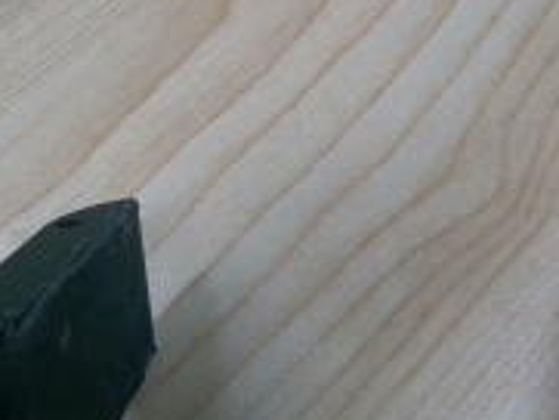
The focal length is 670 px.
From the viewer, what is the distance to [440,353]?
0.326 feet

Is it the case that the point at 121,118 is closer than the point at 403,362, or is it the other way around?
the point at 403,362

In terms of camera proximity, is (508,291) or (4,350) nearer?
(4,350)

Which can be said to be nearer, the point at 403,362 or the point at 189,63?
the point at 403,362

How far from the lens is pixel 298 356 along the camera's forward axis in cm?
10.2

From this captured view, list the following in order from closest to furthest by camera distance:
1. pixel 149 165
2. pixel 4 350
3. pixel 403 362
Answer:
pixel 4 350 < pixel 403 362 < pixel 149 165

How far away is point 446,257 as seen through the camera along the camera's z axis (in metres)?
0.107

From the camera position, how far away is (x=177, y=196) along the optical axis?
4.60 inches

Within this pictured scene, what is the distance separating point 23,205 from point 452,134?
0.075 m

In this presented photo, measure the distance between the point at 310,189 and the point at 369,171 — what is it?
0.011 m

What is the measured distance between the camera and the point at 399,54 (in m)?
0.127

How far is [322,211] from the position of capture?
11.3cm

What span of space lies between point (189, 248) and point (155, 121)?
0.086ft

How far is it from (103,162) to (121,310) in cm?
4.2

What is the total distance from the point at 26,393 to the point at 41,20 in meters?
0.093

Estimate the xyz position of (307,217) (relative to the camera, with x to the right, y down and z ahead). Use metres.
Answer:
(0.005, 0.001, 0.113)

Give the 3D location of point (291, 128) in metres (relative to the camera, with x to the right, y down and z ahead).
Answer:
(0.003, -0.014, 0.121)

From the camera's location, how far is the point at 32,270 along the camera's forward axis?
0.075m

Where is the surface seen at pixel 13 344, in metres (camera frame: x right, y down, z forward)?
(-0.024, 0.012, 0.064)

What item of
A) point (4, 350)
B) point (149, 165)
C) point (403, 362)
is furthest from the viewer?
point (149, 165)

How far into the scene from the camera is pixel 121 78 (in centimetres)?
12.9

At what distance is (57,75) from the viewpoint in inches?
5.16
